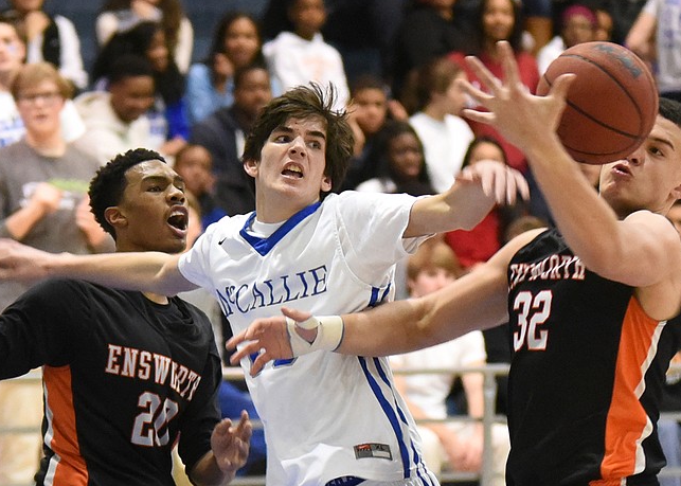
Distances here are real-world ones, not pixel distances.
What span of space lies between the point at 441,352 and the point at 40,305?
5.64m

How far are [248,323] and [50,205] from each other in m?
5.19

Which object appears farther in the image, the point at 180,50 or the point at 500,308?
the point at 180,50

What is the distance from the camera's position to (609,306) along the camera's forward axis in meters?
7.77

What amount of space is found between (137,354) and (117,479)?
1.40 feet

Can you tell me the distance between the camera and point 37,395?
43.4 ft

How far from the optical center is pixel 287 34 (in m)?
18.9

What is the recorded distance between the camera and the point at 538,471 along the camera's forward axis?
781 cm

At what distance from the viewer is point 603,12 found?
20.8 m

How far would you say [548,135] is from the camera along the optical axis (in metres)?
6.81

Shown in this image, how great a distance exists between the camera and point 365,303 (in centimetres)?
845

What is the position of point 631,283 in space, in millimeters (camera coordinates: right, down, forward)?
(815, 113, 7391)

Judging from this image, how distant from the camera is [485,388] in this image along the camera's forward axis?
12.9 metres

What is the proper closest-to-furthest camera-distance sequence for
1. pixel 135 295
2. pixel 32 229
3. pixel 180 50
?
pixel 135 295 → pixel 32 229 → pixel 180 50

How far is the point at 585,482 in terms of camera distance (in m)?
7.74

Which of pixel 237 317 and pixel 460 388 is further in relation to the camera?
pixel 460 388

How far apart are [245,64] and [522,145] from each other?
1131 cm

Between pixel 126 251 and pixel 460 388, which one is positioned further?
pixel 460 388

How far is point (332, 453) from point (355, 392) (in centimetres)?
28

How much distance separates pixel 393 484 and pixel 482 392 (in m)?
5.42

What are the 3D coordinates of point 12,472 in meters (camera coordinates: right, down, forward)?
(-1.62, 1.14, 13.06)

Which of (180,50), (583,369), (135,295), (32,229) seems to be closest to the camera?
(583,369)

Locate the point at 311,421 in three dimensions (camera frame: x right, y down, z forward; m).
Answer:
(-0.09, 0.56, 8.31)
